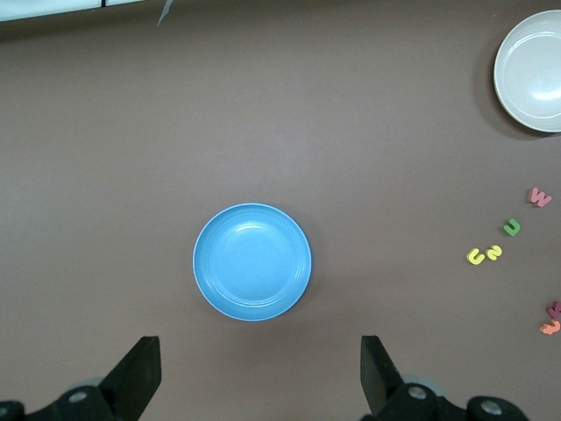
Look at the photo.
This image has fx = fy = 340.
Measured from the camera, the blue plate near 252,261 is 58.3 centimeters away.
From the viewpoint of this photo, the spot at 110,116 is 58.7 centimeters away.
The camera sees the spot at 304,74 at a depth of 57.9 centimeters.
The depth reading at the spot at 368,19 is 57.4 centimeters.
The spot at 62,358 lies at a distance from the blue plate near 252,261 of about 38.3 centimeters.
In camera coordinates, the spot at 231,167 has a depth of 58.6 centimeters.
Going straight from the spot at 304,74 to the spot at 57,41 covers 43.3 centimeters.
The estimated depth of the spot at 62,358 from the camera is 60.1 centimeters.
